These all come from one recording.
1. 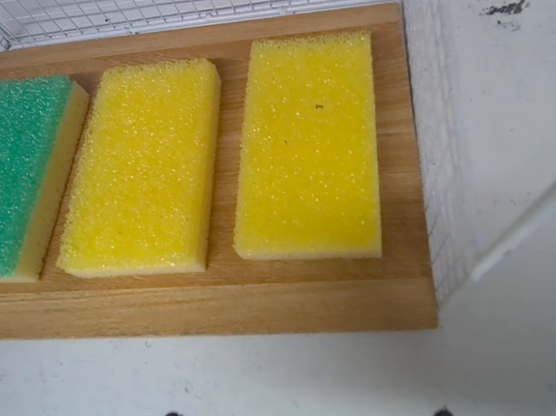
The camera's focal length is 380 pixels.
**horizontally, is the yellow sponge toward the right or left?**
Left

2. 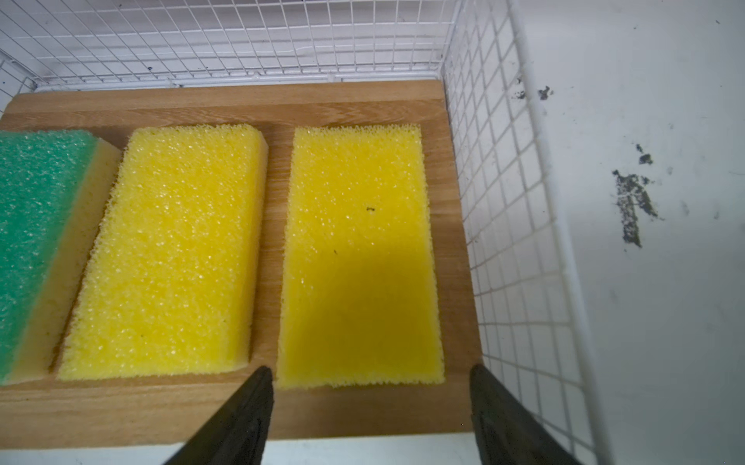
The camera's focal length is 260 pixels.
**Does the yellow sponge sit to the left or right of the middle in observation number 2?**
Left

